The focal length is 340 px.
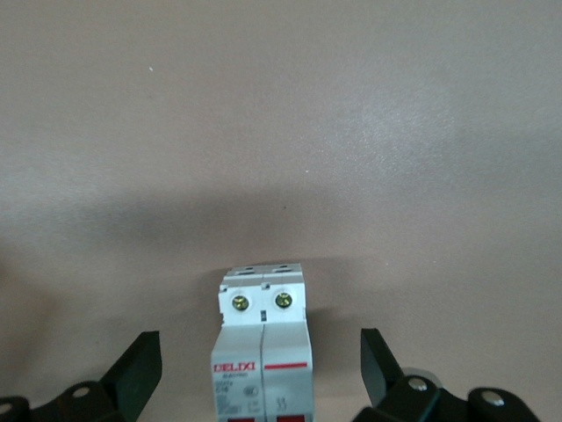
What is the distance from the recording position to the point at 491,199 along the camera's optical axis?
0.18 m

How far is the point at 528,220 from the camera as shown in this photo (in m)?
0.18

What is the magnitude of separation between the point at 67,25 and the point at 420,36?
17.9 centimetres

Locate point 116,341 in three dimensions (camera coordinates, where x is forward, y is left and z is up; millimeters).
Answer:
(187, 92, -72)

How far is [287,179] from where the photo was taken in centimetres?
17.8

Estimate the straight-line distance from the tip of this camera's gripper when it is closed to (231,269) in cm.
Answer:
3.9

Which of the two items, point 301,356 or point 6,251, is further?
point 6,251

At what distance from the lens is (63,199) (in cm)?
17.9

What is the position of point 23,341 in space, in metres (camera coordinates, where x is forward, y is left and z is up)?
(0.187, 0.144, -0.072)

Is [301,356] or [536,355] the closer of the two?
[301,356]

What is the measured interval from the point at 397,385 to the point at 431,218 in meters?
0.10

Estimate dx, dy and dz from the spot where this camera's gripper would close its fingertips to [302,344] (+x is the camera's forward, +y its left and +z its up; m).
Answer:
(-0.037, -0.018, 0.011)

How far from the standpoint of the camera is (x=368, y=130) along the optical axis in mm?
175

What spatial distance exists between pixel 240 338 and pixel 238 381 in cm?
1.5

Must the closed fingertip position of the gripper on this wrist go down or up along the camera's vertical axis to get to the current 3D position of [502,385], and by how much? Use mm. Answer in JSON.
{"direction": "down", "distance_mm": 37}

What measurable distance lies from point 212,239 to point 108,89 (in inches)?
3.70

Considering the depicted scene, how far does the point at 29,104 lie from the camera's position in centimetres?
17.5

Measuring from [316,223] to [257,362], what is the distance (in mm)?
81

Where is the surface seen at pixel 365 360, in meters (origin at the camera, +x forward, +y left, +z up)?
(0.140, -0.034, -0.061)

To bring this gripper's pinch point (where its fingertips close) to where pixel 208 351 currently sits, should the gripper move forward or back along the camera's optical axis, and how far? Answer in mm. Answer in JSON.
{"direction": "forward", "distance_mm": 23}

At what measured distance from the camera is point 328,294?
184 mm

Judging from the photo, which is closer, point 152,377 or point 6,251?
point 152,377

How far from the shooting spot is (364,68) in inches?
6.77

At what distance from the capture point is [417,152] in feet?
0.58

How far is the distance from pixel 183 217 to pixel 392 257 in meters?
0.11
